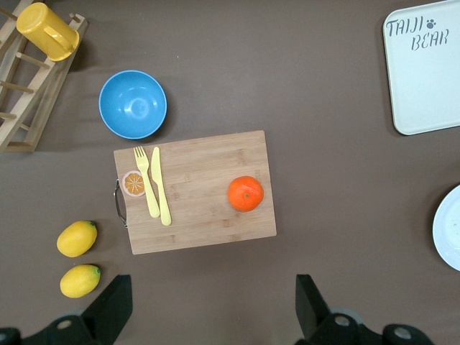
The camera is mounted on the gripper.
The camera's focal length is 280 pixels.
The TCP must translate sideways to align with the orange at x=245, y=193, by 3.6 cm right.
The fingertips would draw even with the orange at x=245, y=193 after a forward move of 39.3 cm.
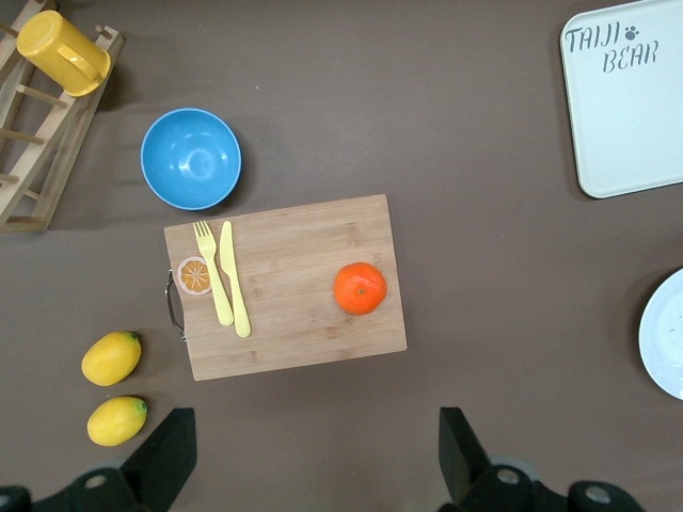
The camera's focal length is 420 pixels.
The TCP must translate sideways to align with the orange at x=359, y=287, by 2.9 cm right.
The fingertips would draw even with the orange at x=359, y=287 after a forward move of 39.4 cm.
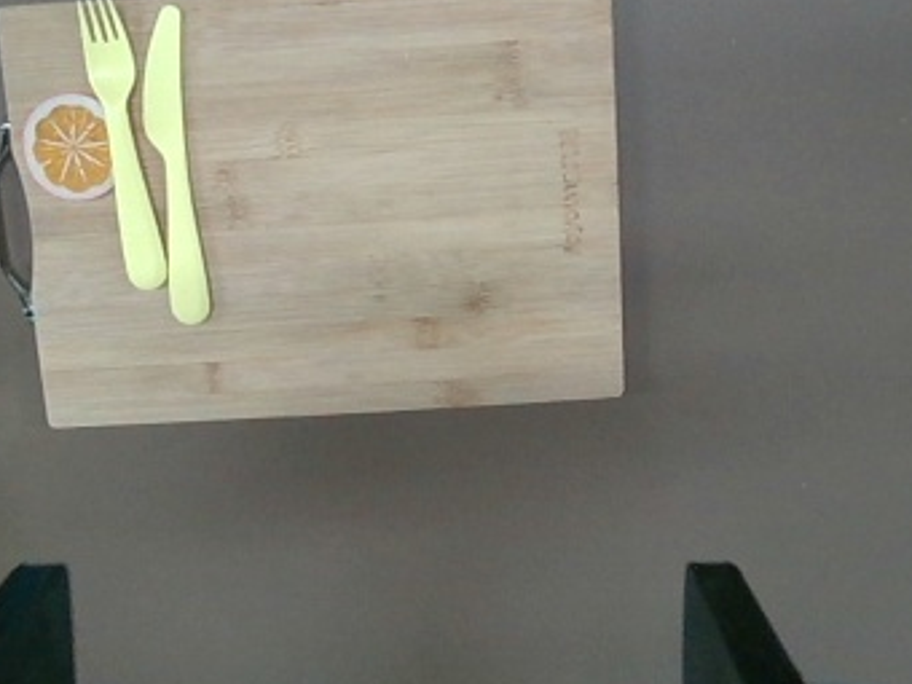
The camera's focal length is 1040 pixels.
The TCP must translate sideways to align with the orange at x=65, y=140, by 19.5 cm left.
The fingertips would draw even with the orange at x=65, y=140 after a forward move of 40.1 cm.
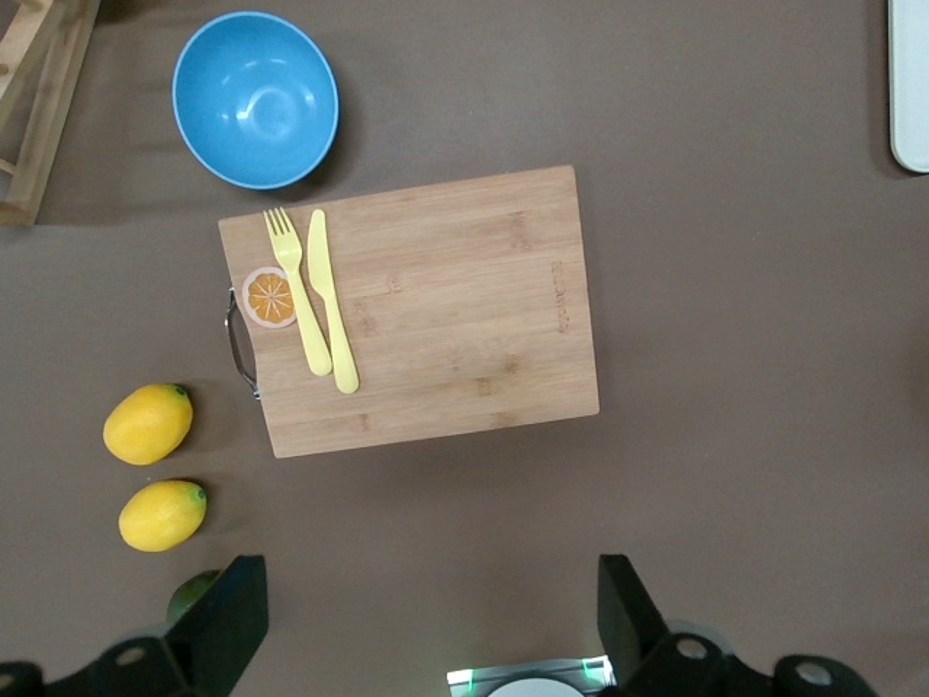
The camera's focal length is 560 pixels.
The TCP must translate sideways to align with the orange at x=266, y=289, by 17.9 cm left.
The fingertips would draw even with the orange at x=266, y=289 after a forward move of 36.8 cm.
